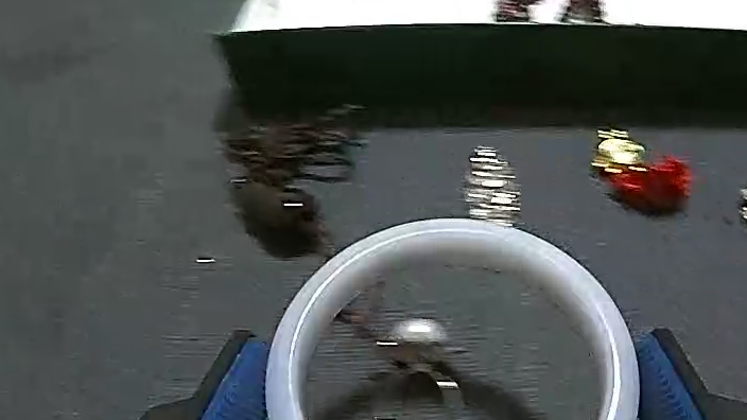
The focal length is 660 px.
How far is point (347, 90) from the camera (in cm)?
23.0
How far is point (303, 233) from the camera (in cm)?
19.3
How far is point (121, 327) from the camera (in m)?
0.170
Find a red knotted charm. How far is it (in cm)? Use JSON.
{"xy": [656, 189], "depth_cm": 19.8}
